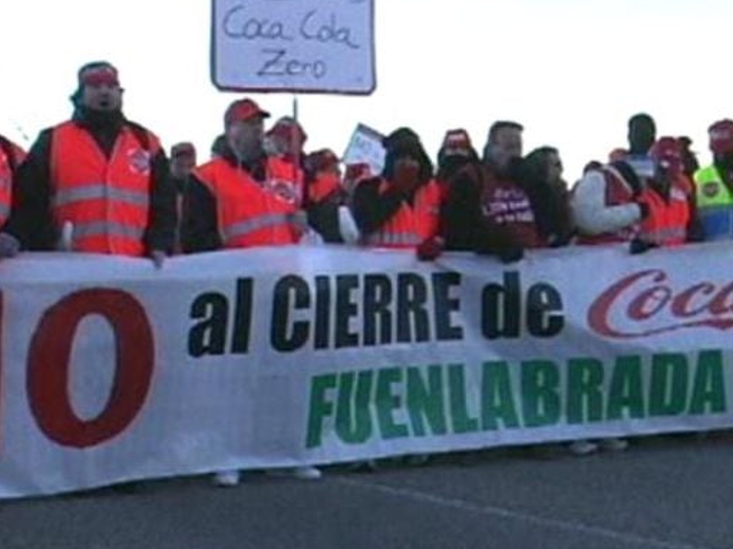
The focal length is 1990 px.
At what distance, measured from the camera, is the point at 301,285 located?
1074 cm

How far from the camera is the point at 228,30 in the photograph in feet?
36.9

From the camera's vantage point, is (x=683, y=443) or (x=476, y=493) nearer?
(x=476, y=493)

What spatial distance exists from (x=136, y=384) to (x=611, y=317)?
3.17 m

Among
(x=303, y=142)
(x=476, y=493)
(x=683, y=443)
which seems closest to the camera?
(x=476, y=493)

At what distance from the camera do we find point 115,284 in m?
10.1

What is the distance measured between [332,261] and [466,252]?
100cm

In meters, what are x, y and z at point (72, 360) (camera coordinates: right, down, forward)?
(-1.46, 0.43, 9.93)

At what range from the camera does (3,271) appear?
9.72 metres

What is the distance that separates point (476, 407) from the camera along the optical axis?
11292 millimetres

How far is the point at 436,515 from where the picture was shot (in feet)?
30.4

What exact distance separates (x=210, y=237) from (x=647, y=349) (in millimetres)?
2768

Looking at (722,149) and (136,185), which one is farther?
(722,149)

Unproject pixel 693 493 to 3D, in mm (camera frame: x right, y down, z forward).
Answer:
(1631, 1095, 9890)

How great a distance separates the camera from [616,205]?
1223 cm

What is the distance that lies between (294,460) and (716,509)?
2.41m

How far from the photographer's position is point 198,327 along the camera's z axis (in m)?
10.4

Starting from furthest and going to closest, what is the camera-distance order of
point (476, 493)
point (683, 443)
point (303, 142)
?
1. point (303, 142)
2. point (683, 443)
3. point (476, 493)

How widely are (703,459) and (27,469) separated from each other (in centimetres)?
388

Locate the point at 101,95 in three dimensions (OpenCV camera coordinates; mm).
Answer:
(-1352, -914, 10158)

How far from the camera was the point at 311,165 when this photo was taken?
721 inches

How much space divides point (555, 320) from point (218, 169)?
86.7 inches
